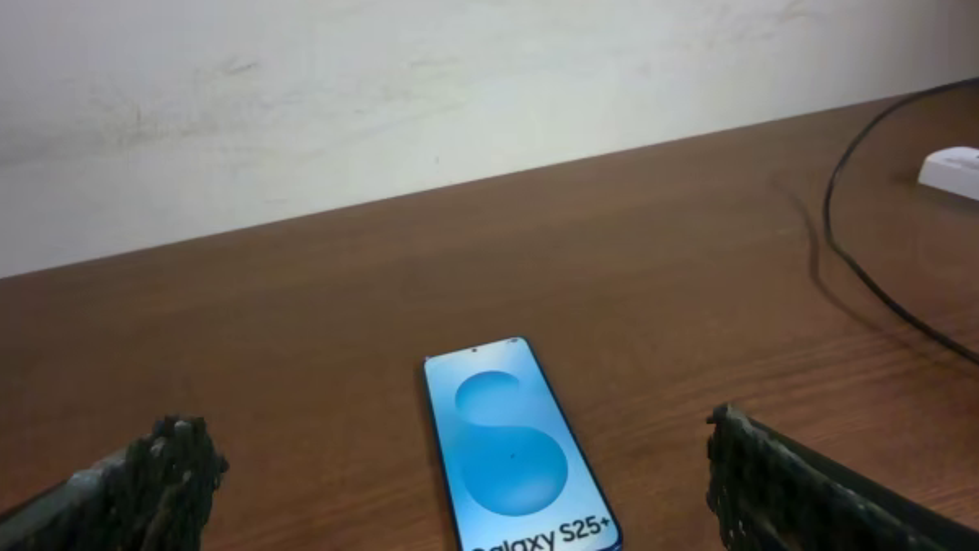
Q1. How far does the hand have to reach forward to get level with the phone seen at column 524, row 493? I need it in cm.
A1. 11.8 cm.

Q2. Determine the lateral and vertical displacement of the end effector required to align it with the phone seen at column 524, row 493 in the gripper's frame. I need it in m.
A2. Right by 0.030 m and down by 0.153 m.

